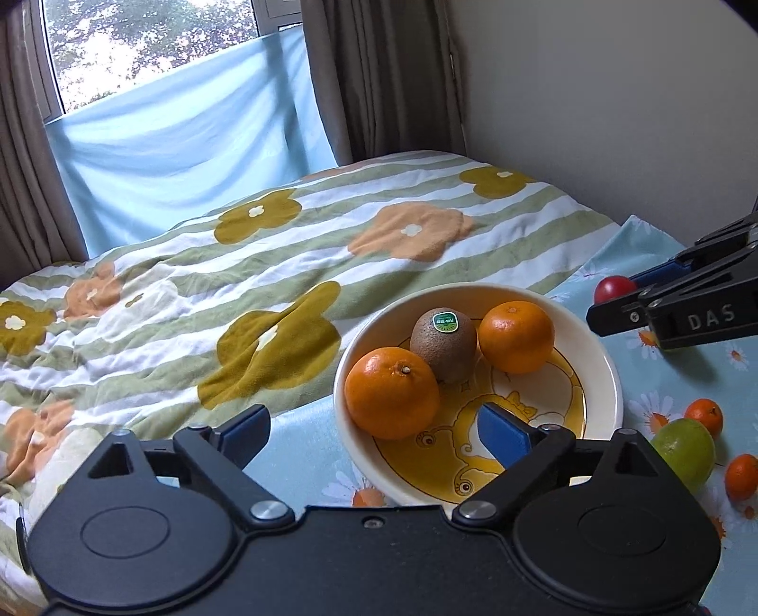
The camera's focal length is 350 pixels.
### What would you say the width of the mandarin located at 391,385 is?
5.8 centimetres

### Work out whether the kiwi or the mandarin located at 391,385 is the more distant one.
The kiwi

